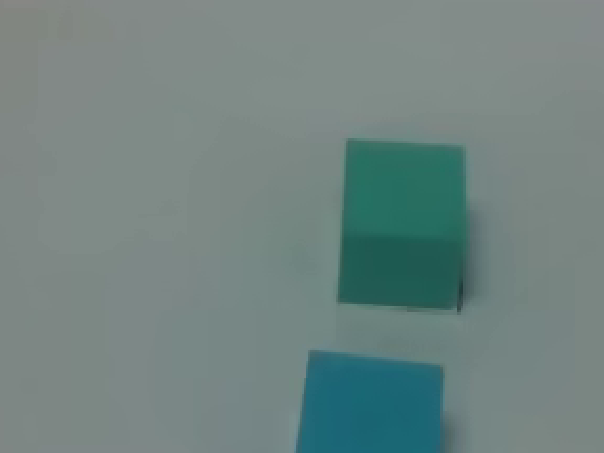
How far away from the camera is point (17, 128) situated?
0.480 m

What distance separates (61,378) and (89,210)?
0.071 meters

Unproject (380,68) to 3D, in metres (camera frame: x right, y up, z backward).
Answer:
(0.031, 0.063, -0.509)

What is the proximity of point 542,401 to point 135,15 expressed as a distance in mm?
233

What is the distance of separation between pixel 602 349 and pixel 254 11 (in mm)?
204

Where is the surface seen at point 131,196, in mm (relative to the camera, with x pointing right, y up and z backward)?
(-61, 11, -461)

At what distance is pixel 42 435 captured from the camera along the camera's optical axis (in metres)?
0.396

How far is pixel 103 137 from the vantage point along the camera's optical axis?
0.479 meters

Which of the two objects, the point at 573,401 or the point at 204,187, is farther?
the point at 204,187

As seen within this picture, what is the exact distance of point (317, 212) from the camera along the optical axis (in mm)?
458

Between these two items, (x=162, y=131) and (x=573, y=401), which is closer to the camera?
(x=573, y=401)

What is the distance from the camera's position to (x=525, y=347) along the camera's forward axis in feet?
1.390

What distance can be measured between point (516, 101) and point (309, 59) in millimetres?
83

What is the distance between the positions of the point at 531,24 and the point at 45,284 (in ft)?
0.751

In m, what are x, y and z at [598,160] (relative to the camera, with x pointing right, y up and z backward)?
(0.111, 0.025, -0.480)

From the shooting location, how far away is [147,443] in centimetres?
39.5

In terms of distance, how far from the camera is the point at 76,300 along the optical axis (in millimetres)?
429

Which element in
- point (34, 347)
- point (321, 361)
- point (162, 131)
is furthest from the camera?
point (162, 131)

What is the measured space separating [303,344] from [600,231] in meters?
0.118

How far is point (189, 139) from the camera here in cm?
48.0

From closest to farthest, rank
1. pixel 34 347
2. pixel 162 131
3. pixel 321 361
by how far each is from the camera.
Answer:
1. pixel 321 361
2. pixel 34 347
3. pixel 162 131

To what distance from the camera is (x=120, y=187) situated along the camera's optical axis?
0.463 meters

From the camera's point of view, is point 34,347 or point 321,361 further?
point 34,347
